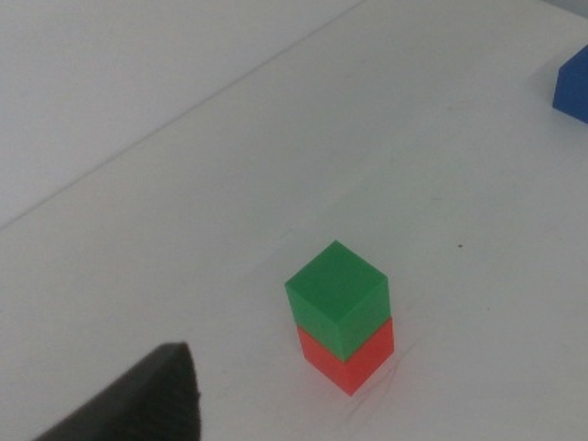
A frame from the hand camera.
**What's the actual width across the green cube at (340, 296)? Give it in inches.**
2.7

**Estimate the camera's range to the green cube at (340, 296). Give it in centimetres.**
44.4

